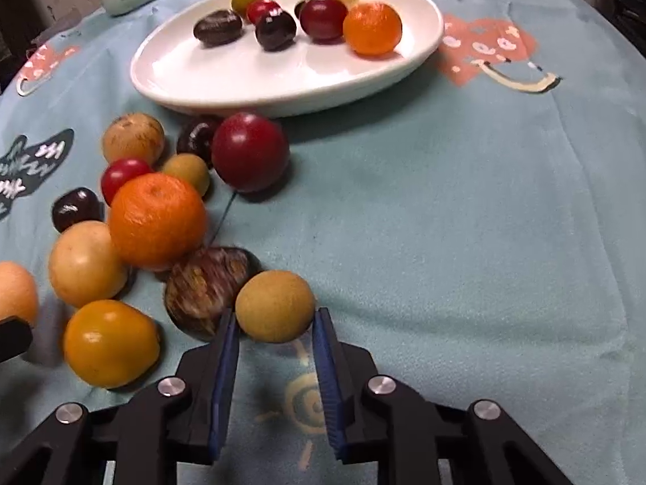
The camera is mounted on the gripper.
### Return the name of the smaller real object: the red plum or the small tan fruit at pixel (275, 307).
The small tan fruit

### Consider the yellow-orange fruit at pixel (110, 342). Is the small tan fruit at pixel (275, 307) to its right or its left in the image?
Right

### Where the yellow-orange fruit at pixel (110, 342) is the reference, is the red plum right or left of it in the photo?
Right

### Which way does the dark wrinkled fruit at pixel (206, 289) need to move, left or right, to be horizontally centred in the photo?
Right

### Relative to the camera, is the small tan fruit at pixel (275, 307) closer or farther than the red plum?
Closer

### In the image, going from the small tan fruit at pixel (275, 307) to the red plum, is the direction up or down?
Up

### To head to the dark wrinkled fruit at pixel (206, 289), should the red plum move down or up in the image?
Down

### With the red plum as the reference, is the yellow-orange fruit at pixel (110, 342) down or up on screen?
Down

